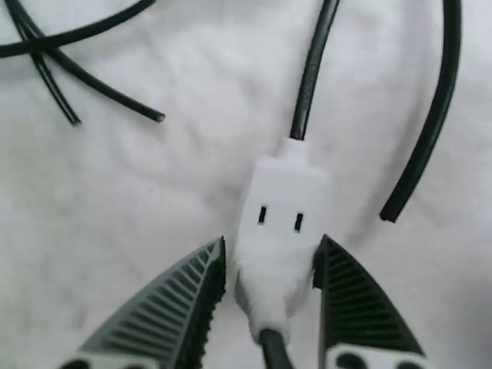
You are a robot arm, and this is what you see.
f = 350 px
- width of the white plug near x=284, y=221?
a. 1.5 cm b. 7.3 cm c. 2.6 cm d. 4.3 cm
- c.
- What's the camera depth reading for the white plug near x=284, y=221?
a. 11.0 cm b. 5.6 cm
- a.
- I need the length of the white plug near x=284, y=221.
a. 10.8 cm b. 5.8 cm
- b.
